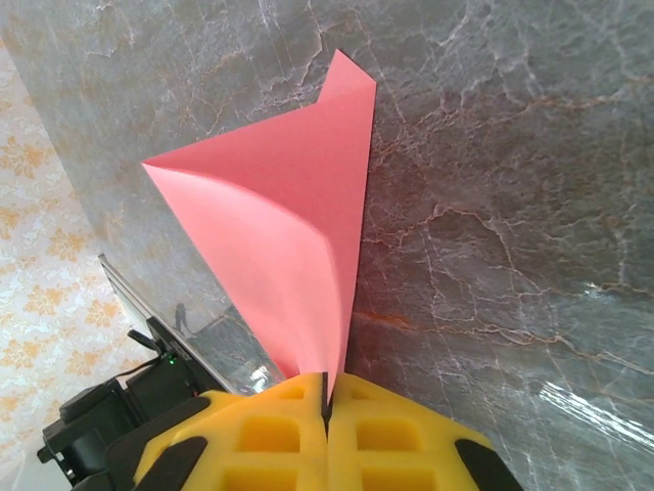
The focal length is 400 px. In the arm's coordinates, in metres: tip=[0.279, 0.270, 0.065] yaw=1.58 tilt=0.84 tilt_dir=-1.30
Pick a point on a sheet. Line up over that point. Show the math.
Sheet: at (287, 205)
Going straight down, the gripper lands at: (449, 294)
Gap right in the image: about -0.042 m
Gap up in the image: about 0.024 m
Image right, in the arm's axes = (cos(yaw), sin(yaw)) = (cos(1.58), sin(1.58)) = (-0.009, 1.000)
Image up, in the arm's axes = (-sin(yaw), cos(yaw)) = (-1.000, -0.009)
Move = gap right * image right + gap up * image up = -0.042 * (-0.009, 1.000) + 0.024 * (-1.000, -0.009) = (-0.024, -0.042) m
New position = tip + move = (0.279, 0.270) + (-0.024, -0.042) = (0.255, 0.228) m
Distance to move = sqrt((-0.024)^2 + (-0.042)^2) = 0.048 m
Lined up to begin with (within 0.02 m)? 0.048 >= 0.02, so no
